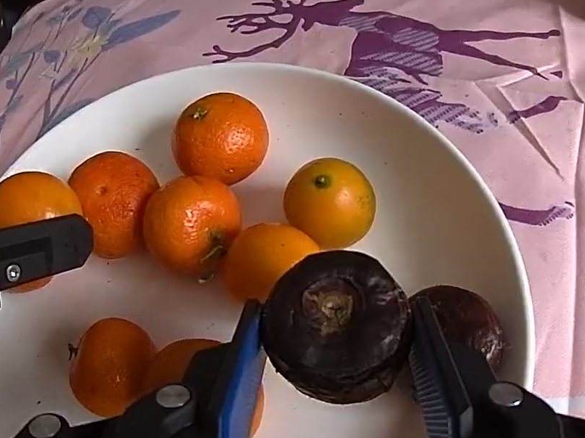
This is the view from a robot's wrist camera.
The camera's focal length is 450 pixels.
- the dark brown fruit near (x=336, y=319) width (real): 37 mm
- the dark brown fruit near (x=336, y=319) distance from viewpoint: 110 mm
